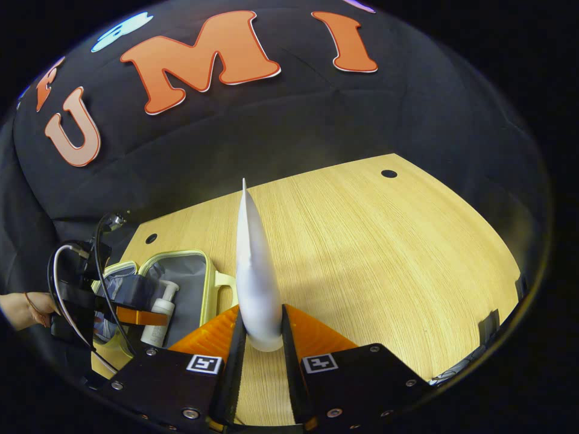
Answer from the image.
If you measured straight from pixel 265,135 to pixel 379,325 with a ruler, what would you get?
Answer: 55.6 centimetres.
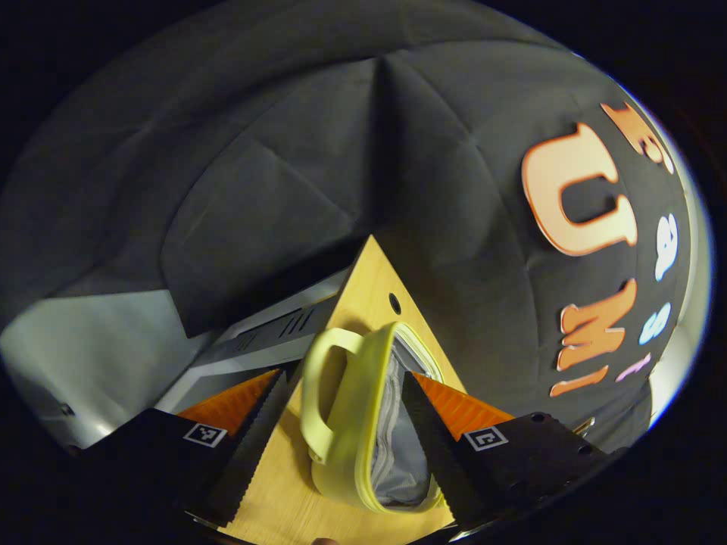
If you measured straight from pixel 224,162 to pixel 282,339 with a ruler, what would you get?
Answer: 46.6 centimetres.
